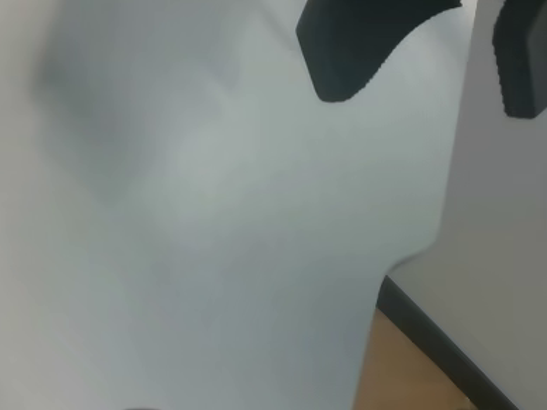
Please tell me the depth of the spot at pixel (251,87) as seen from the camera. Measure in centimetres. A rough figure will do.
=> 29 centimetres
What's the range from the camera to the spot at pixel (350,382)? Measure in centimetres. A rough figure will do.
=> 26 centimetres
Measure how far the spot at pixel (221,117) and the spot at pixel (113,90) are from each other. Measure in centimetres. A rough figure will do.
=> 4 centimetres
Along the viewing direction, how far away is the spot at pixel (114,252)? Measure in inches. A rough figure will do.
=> 8 inches
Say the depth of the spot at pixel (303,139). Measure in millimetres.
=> 296 millimetres
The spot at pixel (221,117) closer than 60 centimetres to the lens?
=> Yes
